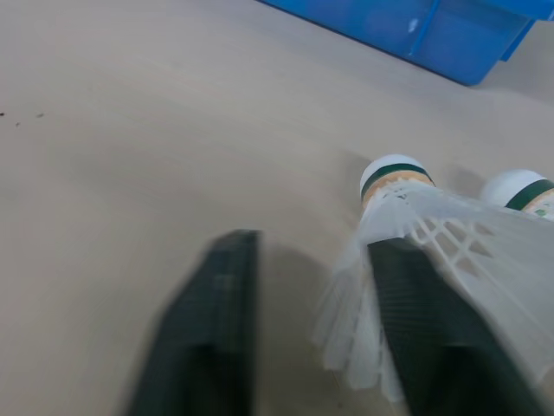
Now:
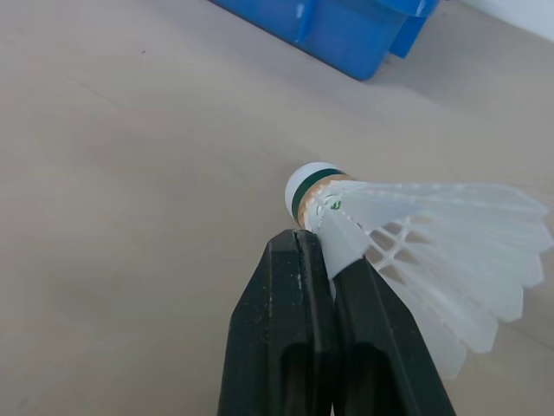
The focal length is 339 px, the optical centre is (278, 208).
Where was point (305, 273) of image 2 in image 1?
on the gripper
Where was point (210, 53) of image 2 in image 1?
[337, 71]
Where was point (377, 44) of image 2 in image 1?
[493, 50]
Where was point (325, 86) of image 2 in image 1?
[441, 93]
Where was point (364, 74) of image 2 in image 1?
[474, 80]
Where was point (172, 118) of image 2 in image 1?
[340, 133]
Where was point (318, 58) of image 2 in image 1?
[425, 68]
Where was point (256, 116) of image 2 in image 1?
[403, 126]
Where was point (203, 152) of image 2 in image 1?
hidden
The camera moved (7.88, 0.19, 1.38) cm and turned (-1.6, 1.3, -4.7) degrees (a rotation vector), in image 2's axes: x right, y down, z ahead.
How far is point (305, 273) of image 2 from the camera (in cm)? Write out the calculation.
Match in image 1: it moves with the camera, so can't triangulate
Depth by eye ~ 6.7 cm
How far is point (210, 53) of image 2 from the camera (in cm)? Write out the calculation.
Match in image 1: (337, 71)
Lens distortion: small
Without the rotation = (337, 71) rotated by (1.6, -1.3, 4.7) degrees = (341, 66)
Shift in x = 341 - 210 = 131 px
Pixels from centre = 341 - 278 = 63 px
Depth = (focal length * move right - pixels from centre * move ahead) / shift = (339 * 7.88 - 63 * 1.38) / 131 = (2671.32 - 86.94) / 131 = 2584.38 / 131 = 19.7 cm
